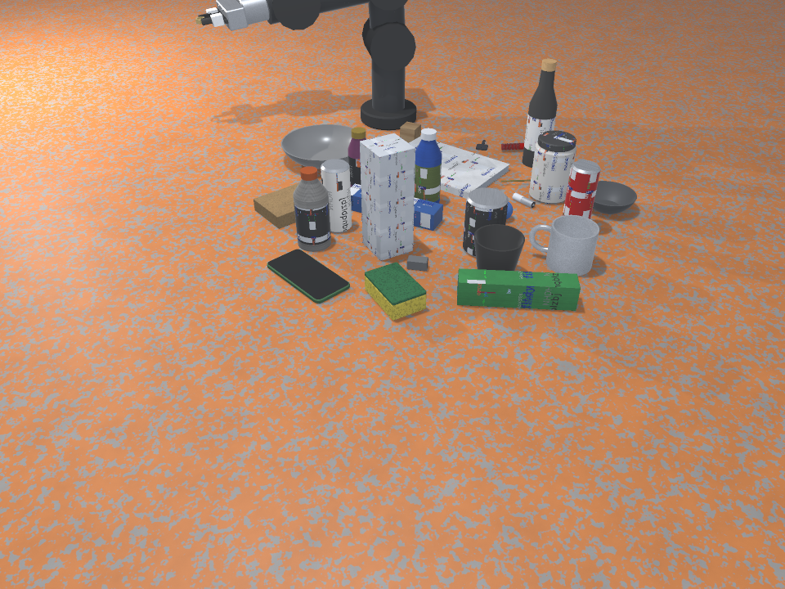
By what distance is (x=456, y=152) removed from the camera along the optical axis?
5.097 ft

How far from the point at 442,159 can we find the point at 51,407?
951mm

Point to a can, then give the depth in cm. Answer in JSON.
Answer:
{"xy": [338, 193], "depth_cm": 124.9}

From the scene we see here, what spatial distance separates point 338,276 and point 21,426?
1.728 feet

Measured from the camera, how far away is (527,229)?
4.319 feet

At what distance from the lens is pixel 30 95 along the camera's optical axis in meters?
1.88

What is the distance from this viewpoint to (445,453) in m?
0.88

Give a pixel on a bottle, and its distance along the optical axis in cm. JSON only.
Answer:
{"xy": [311, 212], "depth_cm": 120.2}

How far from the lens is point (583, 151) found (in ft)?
5.23

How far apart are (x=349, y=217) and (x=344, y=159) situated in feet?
0.75

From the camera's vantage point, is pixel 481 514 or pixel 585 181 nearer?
pixel 481 514

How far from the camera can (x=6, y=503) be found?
814 mm

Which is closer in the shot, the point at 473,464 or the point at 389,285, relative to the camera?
the point at 473,464

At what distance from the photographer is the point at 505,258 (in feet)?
3.69

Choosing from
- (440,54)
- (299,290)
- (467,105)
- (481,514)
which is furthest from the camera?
(440,54)

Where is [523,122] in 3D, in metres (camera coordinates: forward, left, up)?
(1.733, -0.336, 0.441)

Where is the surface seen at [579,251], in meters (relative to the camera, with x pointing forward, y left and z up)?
(1.160, -0.321, 0.074)

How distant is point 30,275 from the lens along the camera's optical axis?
3.910ft

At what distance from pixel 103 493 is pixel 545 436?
1.852ft
